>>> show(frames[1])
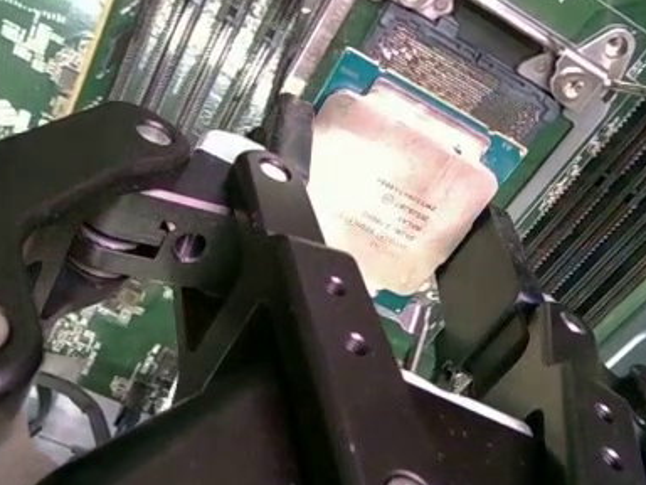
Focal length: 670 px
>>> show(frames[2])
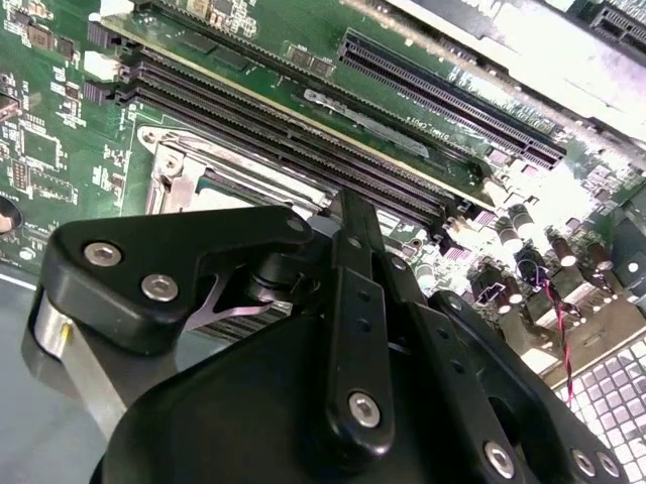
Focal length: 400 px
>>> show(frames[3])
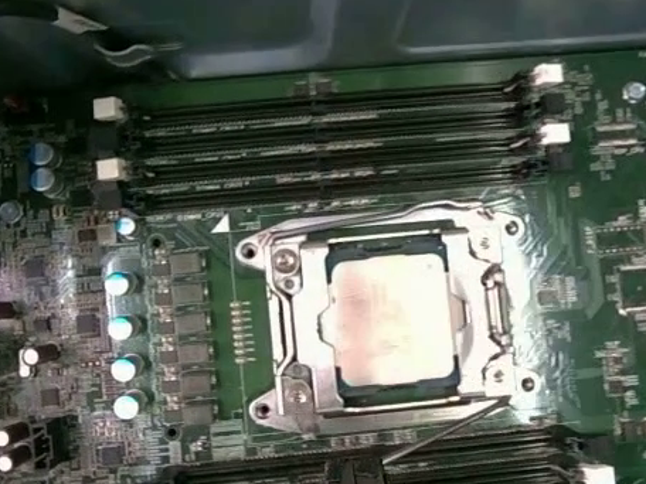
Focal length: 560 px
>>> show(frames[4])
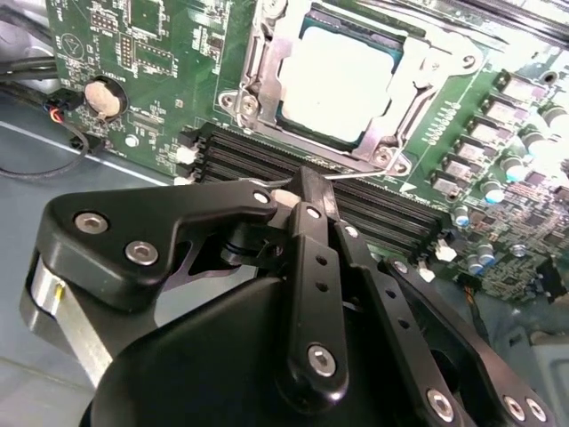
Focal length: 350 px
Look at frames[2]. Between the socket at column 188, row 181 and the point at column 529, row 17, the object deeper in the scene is the socket at column 188, row 181.
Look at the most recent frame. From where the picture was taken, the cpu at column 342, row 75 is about 15.1 cm away.
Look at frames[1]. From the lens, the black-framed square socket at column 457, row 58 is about 16.5 cm away.
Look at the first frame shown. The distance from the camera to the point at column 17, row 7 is 16.8 cm.
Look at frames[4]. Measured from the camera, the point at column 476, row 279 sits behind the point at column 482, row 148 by 5.9 cm.
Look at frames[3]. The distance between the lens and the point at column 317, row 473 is 19.2 cm.
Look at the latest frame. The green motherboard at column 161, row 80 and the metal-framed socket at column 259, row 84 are 5.5 cm apart.
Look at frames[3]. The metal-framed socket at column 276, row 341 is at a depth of 19.4 cm.
